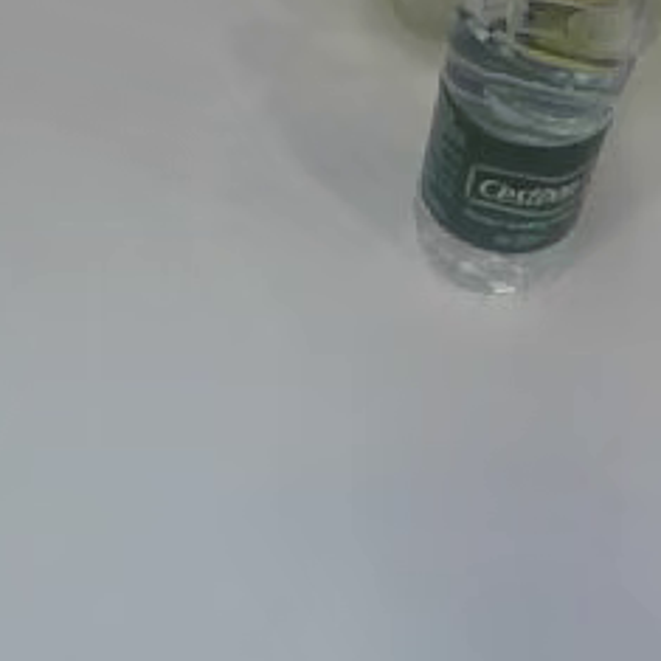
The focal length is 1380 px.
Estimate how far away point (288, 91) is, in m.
0.554
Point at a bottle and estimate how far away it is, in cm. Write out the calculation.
Pixel: (547, 37)
Edge pixels: (456, 15), (629, 73)
Apparent size = √((629 - 456)² + (73 - 15)²) = 182 px
Physical size ≈ 5.7 cm
Depth = focal length × physical size / apparent size = 1380 × 5.7 / 182 = 43.2 cm
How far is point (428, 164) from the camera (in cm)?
48.5
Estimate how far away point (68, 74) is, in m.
0.545
